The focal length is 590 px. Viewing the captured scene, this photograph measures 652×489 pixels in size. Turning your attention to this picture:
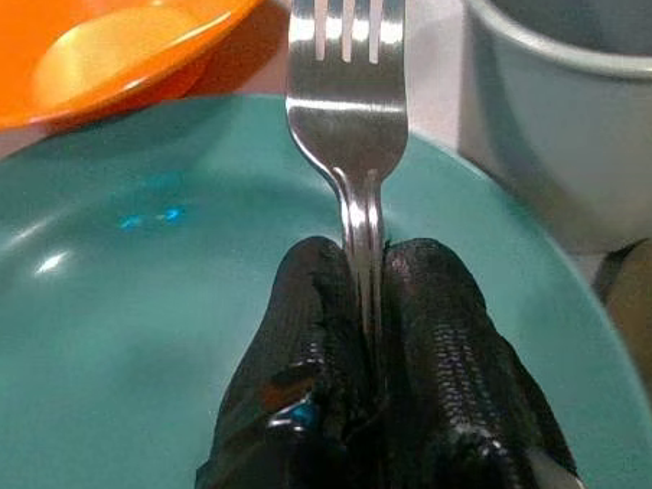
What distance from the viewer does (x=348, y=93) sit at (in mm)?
126

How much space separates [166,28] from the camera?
25.5 centimetres

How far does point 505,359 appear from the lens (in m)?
0.069

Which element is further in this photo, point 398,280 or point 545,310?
point 545,310

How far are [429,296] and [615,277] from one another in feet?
0.377

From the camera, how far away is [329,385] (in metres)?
0.065

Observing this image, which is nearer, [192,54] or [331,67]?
[331,67]

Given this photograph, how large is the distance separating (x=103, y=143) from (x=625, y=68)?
0.149 metres

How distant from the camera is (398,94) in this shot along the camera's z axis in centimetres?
12.9

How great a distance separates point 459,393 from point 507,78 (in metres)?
0.092

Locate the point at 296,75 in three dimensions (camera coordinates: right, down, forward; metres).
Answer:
(-0.006, -0.037, 0.126)

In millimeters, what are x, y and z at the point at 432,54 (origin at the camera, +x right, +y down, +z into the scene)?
(42, -76, 231)

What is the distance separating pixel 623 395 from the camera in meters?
0.122

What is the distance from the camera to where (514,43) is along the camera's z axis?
0.124 meters

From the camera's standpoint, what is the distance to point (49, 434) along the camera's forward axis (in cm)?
16.2

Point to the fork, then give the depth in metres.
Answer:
(352, 85), 0.127 metres

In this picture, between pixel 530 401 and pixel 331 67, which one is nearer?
pixel 530 401

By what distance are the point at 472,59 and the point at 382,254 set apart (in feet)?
0.205
